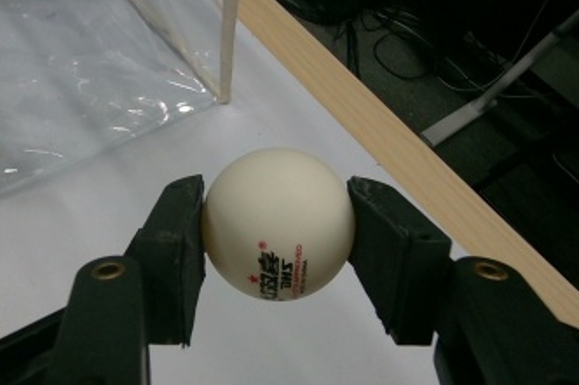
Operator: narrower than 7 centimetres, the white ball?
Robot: yes
